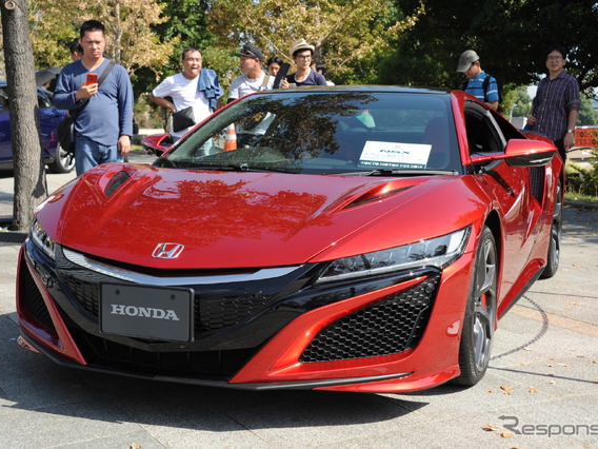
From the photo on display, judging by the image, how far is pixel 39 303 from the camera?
3.59 metres

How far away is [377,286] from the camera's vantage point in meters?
3.08

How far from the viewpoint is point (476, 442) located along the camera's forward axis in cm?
310

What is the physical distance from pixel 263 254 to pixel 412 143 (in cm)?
141

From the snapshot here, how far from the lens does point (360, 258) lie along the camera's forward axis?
10.2 ft

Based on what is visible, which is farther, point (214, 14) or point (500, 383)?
point (214, 14)

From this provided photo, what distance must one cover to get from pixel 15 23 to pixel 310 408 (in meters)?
5.73

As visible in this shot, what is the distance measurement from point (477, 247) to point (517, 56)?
15213mm

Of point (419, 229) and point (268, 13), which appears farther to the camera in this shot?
point (268, 13)

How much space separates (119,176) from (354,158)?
118 cm

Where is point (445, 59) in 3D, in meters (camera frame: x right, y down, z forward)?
(3.75, -4.21, 21.19)

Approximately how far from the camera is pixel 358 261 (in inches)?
122

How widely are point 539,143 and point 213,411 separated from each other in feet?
7.70

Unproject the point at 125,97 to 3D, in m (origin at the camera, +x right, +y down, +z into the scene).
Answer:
(-1.46, -1.07, 6.99)

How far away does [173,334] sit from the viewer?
122 inches

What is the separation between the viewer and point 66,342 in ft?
11.0

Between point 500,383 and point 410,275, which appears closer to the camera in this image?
point 410,275

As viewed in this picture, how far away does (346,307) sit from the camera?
3.06 meters

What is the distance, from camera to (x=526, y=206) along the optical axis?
4.88 meters

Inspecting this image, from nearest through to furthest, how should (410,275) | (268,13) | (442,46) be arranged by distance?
(410,275) → (442,46) → (268,13)

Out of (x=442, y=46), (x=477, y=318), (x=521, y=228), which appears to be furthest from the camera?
(x=442, y=46)

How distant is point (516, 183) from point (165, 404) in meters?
2.43

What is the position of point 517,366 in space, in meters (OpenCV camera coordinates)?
(1.08, 0.70, 4.10)
